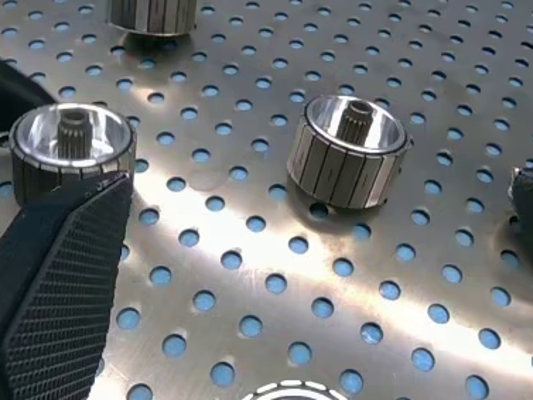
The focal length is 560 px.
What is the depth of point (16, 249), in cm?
7.0
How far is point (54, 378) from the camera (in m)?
0.068
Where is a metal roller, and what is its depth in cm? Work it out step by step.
Location: (348, 149)
Endpoints: (297, 130), (398, 174)
Size in the image = sqrt((398 - 297)^2 + (174 - 130)^2) = 110 px
Physical size: about 3.9 cm
Depth = focal length * physical size / size in the image = 560 * 3.9 / 110 = 19.9 cm
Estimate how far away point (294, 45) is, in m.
0.283
